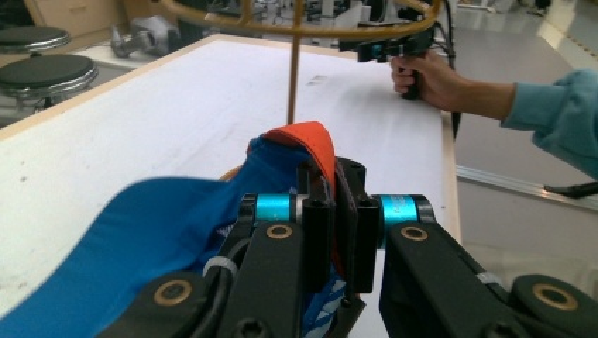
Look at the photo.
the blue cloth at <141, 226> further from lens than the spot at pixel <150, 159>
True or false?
false

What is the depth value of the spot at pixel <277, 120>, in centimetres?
around 42.3 cm

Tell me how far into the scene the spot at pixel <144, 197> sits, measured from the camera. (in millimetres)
around 266 mm

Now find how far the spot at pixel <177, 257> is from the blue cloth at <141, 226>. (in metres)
around 0.045 m

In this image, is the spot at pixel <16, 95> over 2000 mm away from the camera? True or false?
false

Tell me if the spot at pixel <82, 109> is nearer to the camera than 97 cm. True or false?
true

